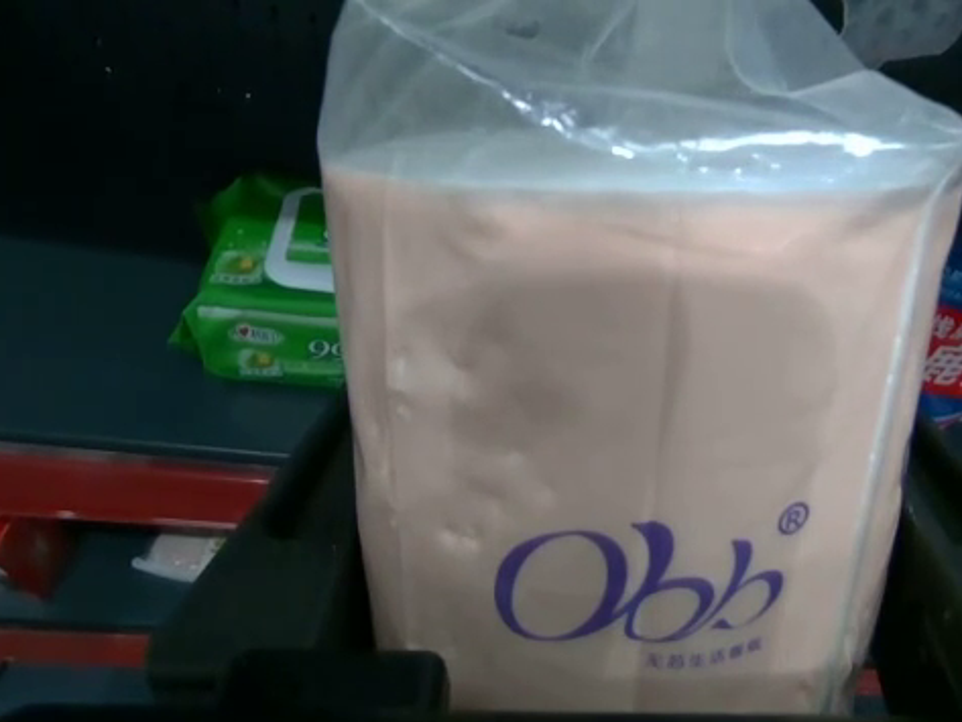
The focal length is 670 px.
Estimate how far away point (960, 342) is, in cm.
36.6
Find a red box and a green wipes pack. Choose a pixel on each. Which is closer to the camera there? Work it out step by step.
Red box: pixel (5, 550), depth ≈ 59.5 cm
Green wipes pack: pixel (259, 324), depth ≈ 34.7 cm
Comparison: 34.7 < 59.5
Closer: green wipes pack
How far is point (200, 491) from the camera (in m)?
0.36
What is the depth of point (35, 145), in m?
0.37
